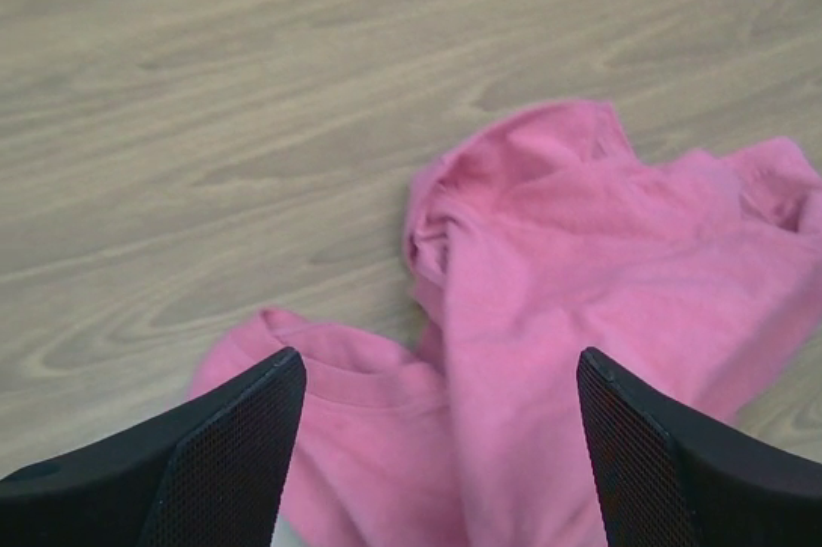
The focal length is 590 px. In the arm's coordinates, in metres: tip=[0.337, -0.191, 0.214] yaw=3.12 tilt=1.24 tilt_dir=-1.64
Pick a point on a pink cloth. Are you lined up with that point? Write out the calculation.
Pink cloth: at (439, 467)
Spot straight below the gripper: (406, 435)
Offset right in the picture ≈ 0.016 m
Offset up in the picture ≈ -0.016 m
Picture right, in the arm's axes = (cos(yaw), sin(yaw)) = (cos(3.12), sin(3.12)) = (-1.000, 0.022)
Picture up, in the arm's axes = (-sin(yaw), cos(yaw)) = (-0.022, -1.000)
Move = offset right × picture right + offset up × picture up = 0.016 × (-1.000, 0.022) + (-0.016) × (-0.022, -1.000) = (-0.016, 0.016) m
Goal = tip + move = (0.337, -0.191) + (-0.016, 0.016) = (0.321, -0.175) m
Length of the move = √((-0.016)² + 0.016²) = 0.023 m
Lined up (within 0.02 m)? 0.023 ≥ 0.02, so no
